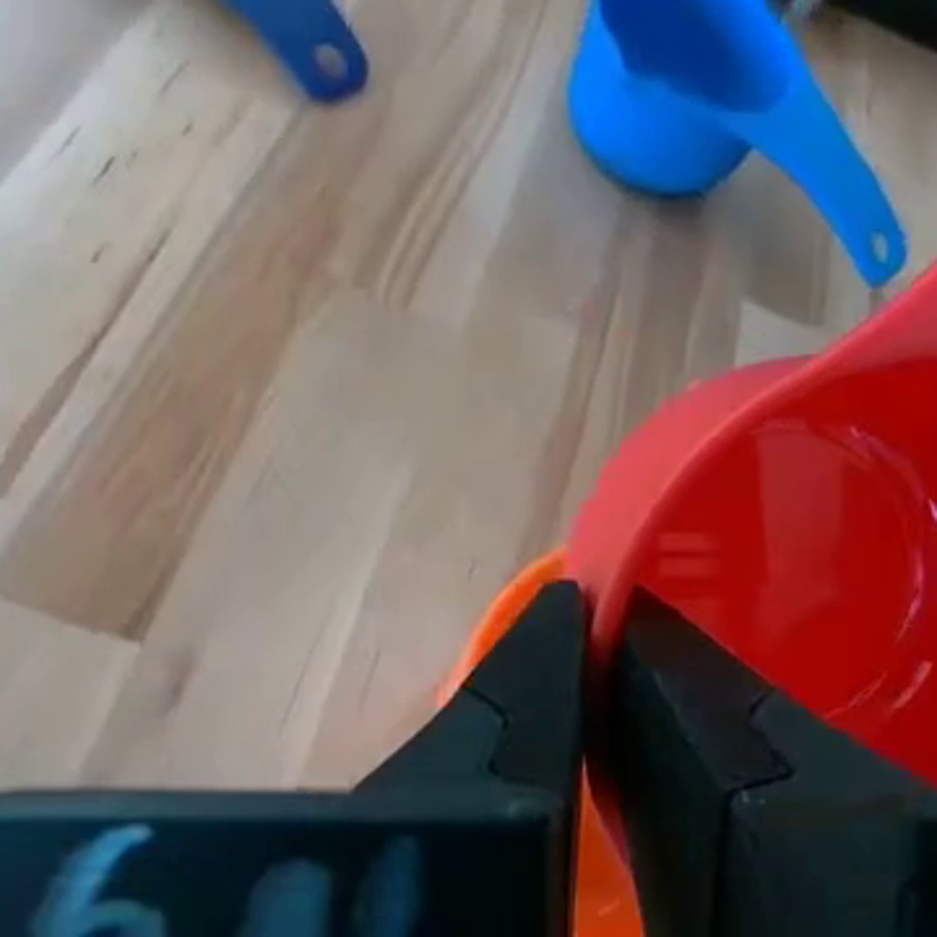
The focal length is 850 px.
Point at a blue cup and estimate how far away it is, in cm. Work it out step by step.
Position in the image: (691, 87)
Edge pixels: (579, 47), (864, 162)
Apparent size = √((864 - 579)² + (162 - 47)²) = 307 px
Actual size ≈ 10.3 cm
Distance from the camera = focal length · actual size / apparent size = 850 · 10.3 / 307 = 28.5 cm
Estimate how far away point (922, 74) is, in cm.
39.8
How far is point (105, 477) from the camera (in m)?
0.208
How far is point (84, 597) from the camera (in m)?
0.195
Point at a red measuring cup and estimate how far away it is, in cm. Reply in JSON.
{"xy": [935, 511], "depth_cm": 13.1}
